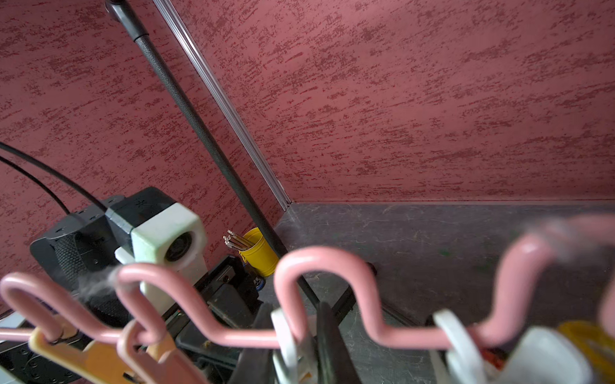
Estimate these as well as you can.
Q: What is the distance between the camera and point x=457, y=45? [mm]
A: 437 millimeters
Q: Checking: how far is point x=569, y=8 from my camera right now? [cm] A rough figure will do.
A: 35 centimeters
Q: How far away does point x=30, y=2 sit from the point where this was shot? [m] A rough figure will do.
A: 0.49 meters
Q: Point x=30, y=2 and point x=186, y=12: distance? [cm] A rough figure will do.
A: 35 centimeters
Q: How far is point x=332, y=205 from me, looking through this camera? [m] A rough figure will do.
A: 0.86 meters
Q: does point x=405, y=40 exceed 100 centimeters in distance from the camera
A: no
